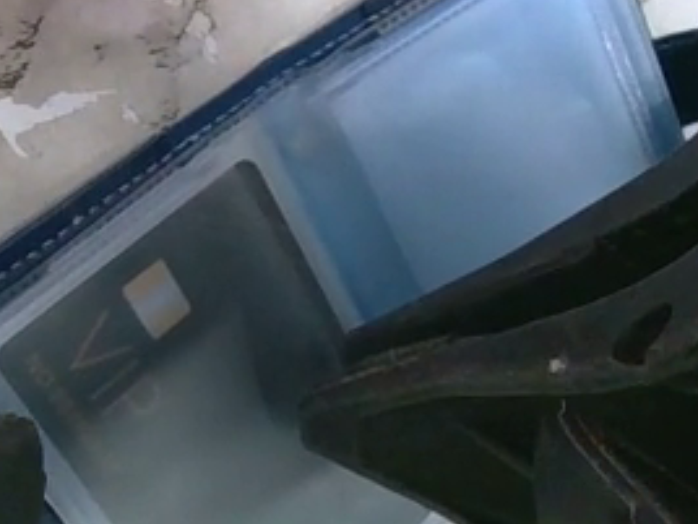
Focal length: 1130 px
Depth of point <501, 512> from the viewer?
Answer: 178 mm
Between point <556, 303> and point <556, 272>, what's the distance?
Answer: 5 mm
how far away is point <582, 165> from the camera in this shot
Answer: 220 mm
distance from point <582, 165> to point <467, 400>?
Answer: 75 mm
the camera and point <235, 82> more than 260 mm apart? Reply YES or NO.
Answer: NO
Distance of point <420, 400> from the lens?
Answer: 169 mm
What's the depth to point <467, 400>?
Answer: 162 mm
